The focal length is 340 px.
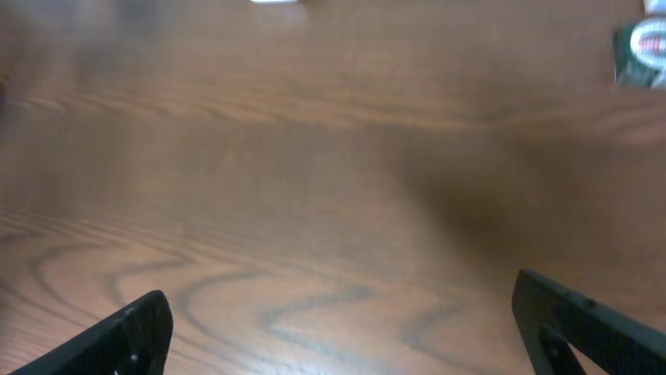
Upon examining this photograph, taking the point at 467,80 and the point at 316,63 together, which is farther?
the point at 316,63

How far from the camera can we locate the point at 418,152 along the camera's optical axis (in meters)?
0.369

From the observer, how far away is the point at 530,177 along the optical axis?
0.338 m

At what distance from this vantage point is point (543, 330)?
0.267ft

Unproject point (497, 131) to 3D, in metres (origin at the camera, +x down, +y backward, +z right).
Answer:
(-0.058, -0.362, 0.181)

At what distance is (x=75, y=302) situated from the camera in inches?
14.83

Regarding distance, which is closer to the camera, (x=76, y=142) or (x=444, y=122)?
(x=444, y=122)

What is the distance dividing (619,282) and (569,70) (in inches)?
9.04

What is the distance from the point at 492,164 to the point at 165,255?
0.369 metres

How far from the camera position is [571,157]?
0.338 m

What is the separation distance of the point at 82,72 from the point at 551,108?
2.124 feet

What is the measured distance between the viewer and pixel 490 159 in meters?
0.352

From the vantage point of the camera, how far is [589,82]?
36.4 centimetres

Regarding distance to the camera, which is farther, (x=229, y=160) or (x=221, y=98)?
(x=221, y=98)

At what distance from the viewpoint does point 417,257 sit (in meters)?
0.329

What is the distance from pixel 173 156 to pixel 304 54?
0.216 meters

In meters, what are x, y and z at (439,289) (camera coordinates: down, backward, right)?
(0.096, -0.315, 0.103)

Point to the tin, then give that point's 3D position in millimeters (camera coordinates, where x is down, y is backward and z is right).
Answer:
(643,47), at (-141, -340, 318)
